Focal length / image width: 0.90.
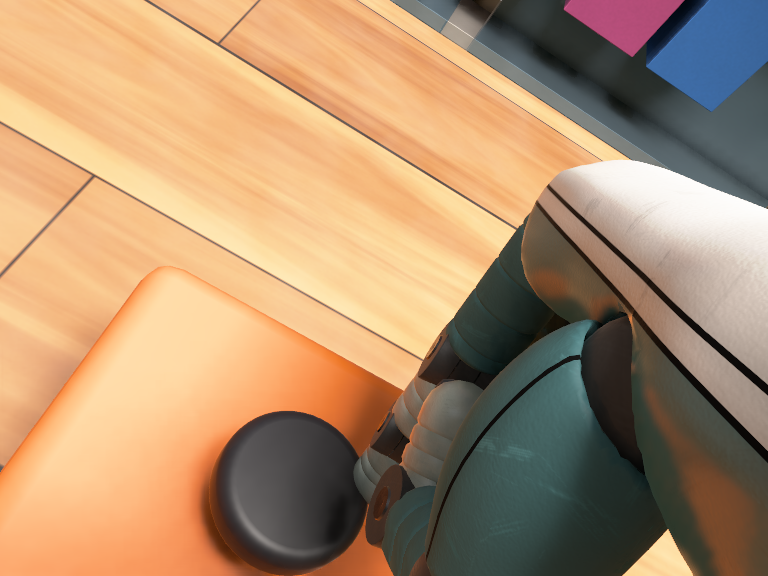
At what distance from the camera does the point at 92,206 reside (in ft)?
1.068

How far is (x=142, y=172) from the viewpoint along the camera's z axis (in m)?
0.350

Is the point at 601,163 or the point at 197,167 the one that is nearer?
the point at 601,163

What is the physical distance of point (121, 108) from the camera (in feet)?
1.202

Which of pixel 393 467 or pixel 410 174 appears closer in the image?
pixel 393 467

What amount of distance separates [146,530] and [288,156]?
268 millimetres

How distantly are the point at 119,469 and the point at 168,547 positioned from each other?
24 millimetres

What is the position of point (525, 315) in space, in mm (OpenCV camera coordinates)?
(29, 6, 145)

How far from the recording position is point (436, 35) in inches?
22.06

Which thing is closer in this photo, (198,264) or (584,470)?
(584,470)

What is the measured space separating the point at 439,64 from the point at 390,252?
0.209m

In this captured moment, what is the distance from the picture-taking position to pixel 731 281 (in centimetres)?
7.3

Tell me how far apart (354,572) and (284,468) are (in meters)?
0.045

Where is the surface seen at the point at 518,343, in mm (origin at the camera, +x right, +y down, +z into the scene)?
(29, 12, 149)

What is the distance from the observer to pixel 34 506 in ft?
0.546

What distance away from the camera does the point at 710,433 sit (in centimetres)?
6.5

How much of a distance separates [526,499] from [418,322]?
29.2cm

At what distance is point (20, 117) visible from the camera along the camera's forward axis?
0.334 meters

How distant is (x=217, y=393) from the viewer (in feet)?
0.669

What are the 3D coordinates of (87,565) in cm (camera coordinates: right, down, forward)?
(-7.0, 6.6, 16.5)

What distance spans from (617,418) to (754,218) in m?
0.031

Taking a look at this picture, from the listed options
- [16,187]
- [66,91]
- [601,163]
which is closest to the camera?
[601,163]

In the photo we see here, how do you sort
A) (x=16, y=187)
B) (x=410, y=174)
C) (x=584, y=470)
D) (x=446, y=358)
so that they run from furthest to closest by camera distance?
(x=410, y=174) → (x=16, y=187) → (x=446, y=358) → (x=584, y=470)
